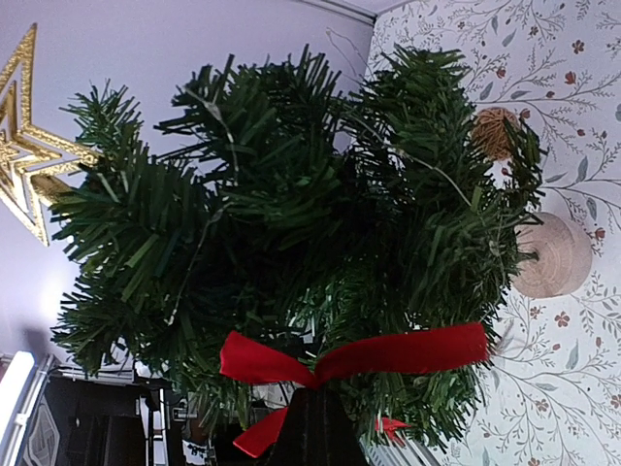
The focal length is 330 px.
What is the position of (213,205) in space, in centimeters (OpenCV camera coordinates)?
(-3.4, -0.9, 11.2)

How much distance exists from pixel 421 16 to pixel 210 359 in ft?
2.066

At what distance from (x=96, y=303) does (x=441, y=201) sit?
0.155 m

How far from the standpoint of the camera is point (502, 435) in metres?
0.295

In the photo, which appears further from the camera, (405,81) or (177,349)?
(405,81)

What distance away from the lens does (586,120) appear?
24.3 cm

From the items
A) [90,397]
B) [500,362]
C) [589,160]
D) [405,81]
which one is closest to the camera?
[405,81]

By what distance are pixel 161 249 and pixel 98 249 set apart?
0.022m

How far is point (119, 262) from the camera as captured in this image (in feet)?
0.306

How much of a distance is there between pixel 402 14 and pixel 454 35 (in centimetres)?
18.6

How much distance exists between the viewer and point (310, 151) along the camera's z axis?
0.385 feet

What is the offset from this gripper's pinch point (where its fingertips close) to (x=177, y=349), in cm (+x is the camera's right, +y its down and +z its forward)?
(-5.0, -0.9, 1.5)

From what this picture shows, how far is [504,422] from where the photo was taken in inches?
11.71

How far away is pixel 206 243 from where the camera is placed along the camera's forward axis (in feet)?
0.366

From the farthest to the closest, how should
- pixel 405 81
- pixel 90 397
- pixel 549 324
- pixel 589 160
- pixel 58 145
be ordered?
pixel 90 397, pixel 549 324, pixel 589 160, pixel 405 81, pixel 58 145

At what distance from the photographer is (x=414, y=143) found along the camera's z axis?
0.116 m

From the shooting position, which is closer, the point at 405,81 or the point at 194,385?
the point at 194,385

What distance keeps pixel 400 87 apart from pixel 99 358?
7.04 inches

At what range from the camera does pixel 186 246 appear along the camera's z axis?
0.108 metres

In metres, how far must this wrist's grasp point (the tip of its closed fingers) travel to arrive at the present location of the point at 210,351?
0.043

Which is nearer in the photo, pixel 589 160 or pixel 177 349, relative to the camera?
pixel 177 349

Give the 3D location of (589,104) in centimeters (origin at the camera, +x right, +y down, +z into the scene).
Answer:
(28.2, -12.9, 23.7)

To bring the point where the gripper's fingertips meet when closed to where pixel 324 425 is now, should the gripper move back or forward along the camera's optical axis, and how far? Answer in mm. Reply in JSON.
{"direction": "back", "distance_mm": 23}

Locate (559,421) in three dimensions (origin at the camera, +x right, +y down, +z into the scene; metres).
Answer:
(0.253, 0.195, 0.234)

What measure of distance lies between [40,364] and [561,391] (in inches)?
42.57

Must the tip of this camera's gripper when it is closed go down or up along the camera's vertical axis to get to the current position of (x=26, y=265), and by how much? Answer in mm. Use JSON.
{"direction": "down", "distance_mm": 31}

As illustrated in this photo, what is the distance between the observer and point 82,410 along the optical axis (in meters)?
0.791
